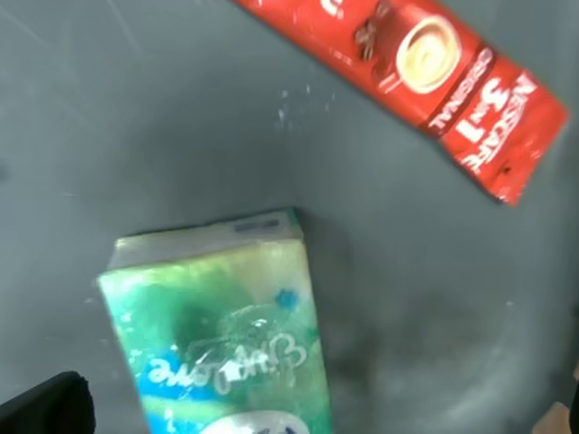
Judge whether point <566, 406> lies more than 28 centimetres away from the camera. No.
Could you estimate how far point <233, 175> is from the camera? It's about 14.0 centimetres away.
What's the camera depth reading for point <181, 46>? It's roughly 12.8 centimetres from the lens.
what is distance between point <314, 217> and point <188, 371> Estimated: 5.6 centimetres.
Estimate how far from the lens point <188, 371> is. I'd estimate 12.9 centimetres.
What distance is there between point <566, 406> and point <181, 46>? It comes to 16.8 centimetres.
